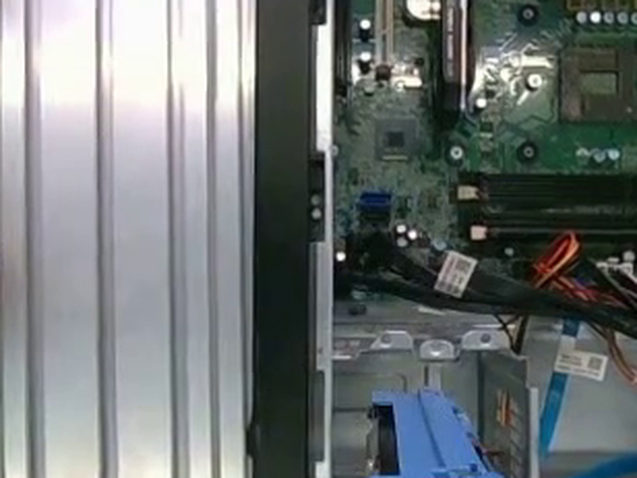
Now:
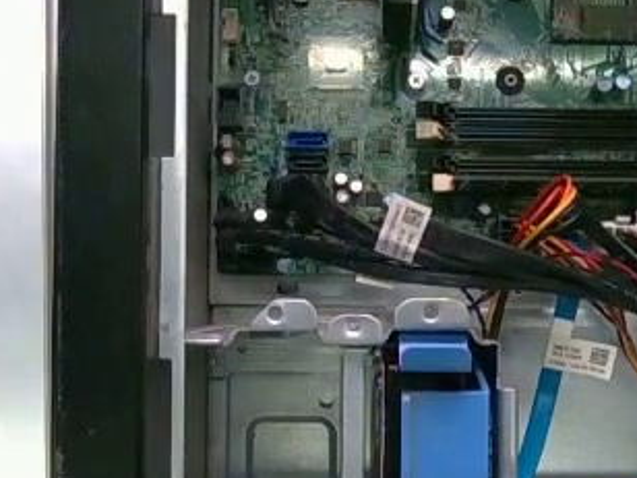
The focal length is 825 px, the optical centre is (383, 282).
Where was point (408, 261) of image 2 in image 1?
[457, 296]
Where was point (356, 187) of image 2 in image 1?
[412, 235]
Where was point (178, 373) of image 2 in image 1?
[328, 379]
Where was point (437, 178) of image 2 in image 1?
[474, 229]
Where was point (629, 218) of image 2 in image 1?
[618, 258]
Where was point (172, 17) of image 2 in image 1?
[323, 152]
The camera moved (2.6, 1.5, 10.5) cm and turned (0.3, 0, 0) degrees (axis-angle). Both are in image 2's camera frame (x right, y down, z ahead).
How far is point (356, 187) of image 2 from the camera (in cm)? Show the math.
In image 1: (412, 235)
Lens distortion: small
Corrected for the turn = (412, 235) rotated by (-0.3, 0, 0) degrees = (412, 239)
Disparity in x = 412 - 356 = 56 px
Pixels from centre = 412 - 383 = 29 px
Depth = (focal length * move right - pixels from centre * move ahead) / disparity = (825 * 2.6 - 29 * 10.5) / 56 = (2145 - 304.5) / 56 = 1840.5 / 56 = 32.9 cm
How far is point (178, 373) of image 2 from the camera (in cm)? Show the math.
In image 1: (328, 379)
Lens distortion: small
Corrected for the turn = (328, 379) rotated by (-0.3, 0, 0) degrees = (328, 383)
Disparity in x = 328 - 178 = 150 px
Pixels from centre = 328 - 383 = -55 px
Depth = (focal length * move right - pixels from centre * move ahead) / disparity = (825 * 2.6 - (-55) * 10.5) / 150 = (2145 - (-577.5)) / 150 = 2722.5 / 150 = 18.1 cm
